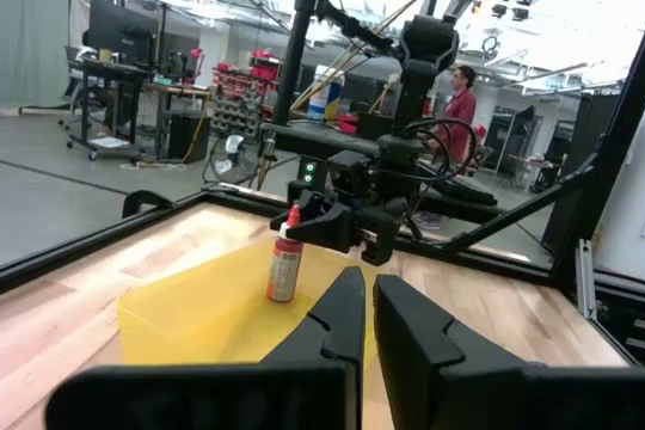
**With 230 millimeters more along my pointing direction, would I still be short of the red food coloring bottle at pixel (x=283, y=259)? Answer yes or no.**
yes

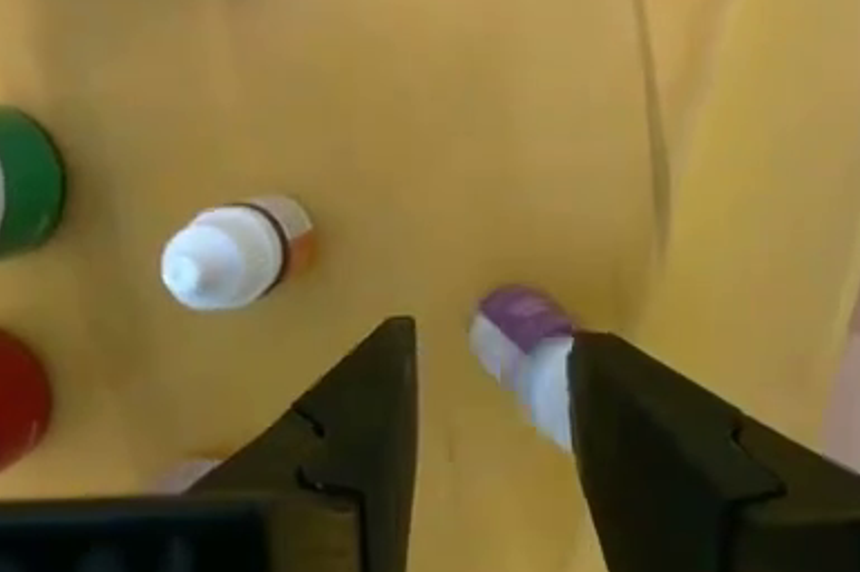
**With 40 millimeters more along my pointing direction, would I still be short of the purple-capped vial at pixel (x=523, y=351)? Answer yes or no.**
no

